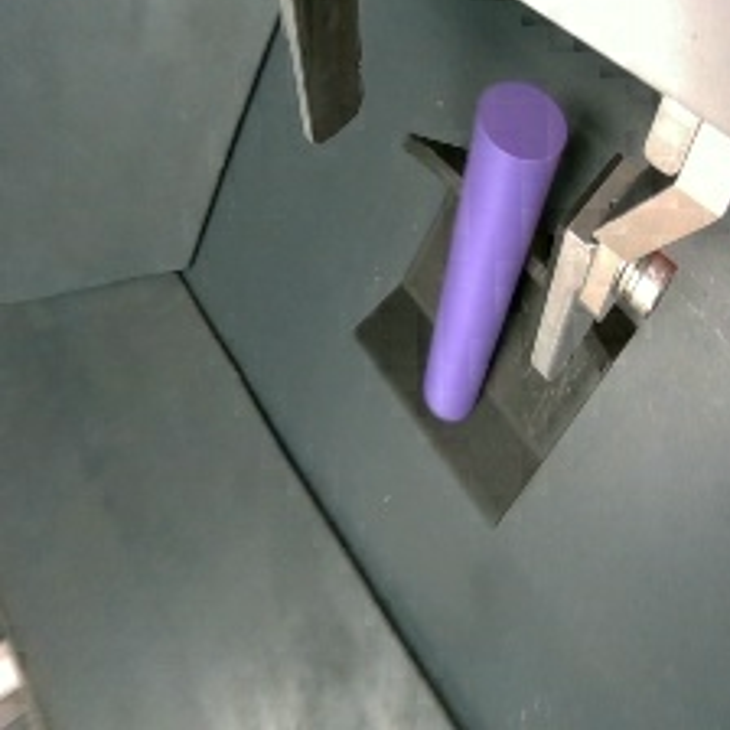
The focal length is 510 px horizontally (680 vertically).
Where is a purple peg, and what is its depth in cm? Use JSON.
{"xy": [519, 135], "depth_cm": 17.6}
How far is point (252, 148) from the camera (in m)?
0.40
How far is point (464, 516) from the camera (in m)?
0.33
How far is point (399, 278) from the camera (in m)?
0.34
